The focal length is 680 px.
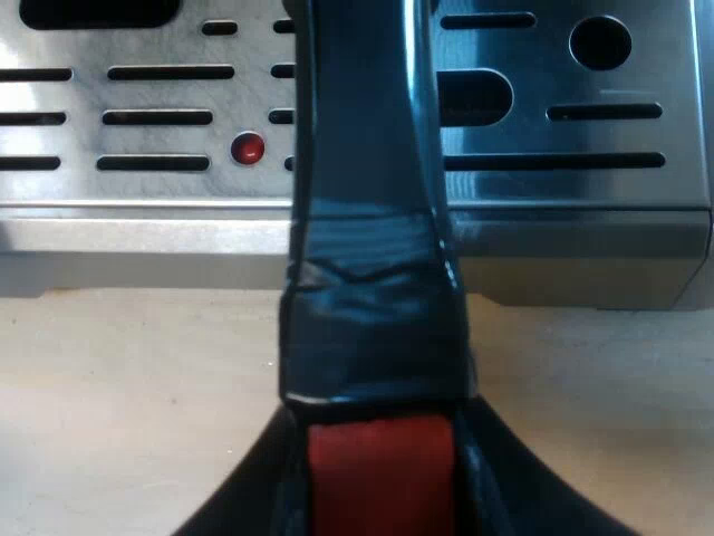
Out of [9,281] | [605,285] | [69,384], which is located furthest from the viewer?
[69,384]

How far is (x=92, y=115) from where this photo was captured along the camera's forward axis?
0.22 meters

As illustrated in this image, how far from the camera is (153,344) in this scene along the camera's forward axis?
0.869ft

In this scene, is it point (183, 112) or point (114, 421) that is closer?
point (183, 112)

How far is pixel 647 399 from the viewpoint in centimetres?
24.7

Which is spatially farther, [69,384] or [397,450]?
[69,384]

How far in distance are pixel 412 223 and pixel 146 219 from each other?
14.4cm

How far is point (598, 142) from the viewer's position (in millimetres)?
208

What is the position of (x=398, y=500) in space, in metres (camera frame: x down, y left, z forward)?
(0.029, -0.004, 0.089)

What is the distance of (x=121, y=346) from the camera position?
266 mm

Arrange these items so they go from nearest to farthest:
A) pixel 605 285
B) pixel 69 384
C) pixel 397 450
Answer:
1. pixel 397 450
2. pixel 605 285
3. pixel 69 384

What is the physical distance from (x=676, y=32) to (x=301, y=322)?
0.595ft

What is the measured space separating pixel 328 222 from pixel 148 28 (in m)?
0.17

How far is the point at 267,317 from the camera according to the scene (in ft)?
0.87

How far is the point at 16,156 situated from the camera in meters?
0.22

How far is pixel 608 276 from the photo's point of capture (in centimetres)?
21.5

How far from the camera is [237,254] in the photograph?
0.712ft

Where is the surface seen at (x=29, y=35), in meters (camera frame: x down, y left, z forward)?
(-0.083, 0.114, 0.232)

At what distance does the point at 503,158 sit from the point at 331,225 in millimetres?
128

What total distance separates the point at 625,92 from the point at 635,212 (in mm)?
39

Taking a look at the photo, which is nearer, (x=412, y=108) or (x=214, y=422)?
(x=412, y=108)

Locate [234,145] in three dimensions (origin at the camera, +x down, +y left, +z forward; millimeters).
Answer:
(-43, 42, 218)

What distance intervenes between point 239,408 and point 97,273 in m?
0.07
